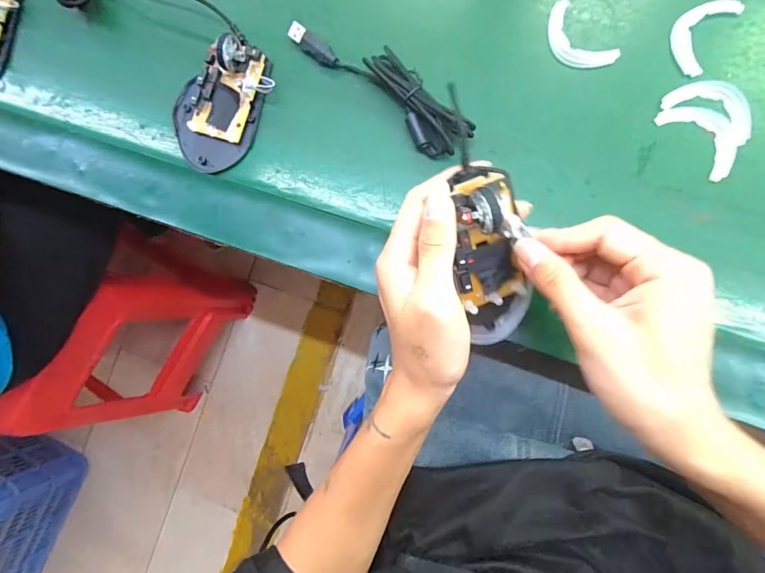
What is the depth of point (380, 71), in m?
0.29
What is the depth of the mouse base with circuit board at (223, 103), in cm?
31.3
